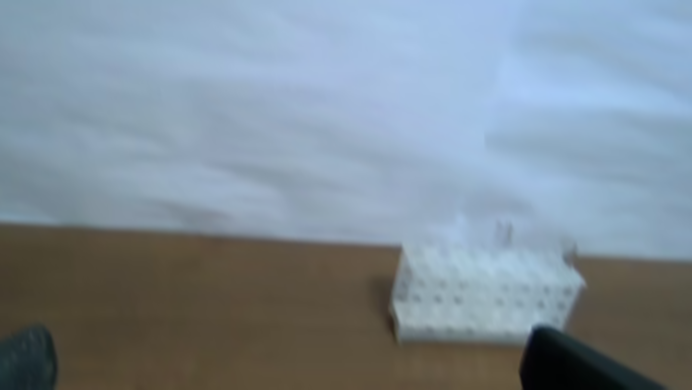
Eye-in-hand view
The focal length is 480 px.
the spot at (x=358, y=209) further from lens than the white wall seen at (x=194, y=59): Yes.
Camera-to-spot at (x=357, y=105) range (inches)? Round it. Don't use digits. Twenty-three inches.
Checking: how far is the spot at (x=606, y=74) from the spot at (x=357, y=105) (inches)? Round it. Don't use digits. Twelve inches.
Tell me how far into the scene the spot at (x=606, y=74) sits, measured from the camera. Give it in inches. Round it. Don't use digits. Twenty-five inches.
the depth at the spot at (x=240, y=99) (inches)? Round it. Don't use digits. Twenty-two inches.
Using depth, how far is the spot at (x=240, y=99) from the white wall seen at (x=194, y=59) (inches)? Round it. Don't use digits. Three inches.
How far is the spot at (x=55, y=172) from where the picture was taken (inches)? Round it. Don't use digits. Twenty-three inches.
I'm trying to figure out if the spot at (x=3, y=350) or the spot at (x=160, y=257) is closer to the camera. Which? The spot at (x=3, y=350).
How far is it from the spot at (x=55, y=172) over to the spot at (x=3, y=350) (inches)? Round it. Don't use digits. Twenty-four inches.
